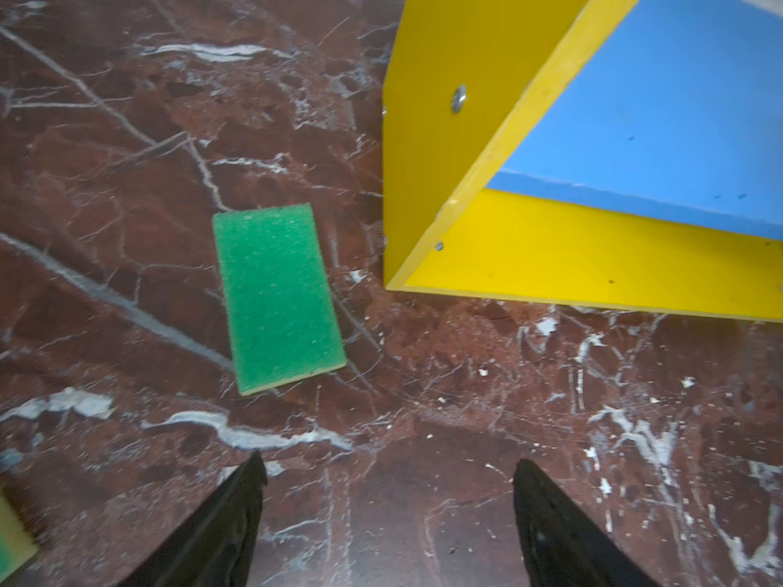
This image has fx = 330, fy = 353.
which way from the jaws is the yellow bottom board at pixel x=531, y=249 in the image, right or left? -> Right.
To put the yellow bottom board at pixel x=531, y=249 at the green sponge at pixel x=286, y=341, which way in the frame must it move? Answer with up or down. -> Down.
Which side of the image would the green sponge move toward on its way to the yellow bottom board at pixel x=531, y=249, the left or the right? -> Right.
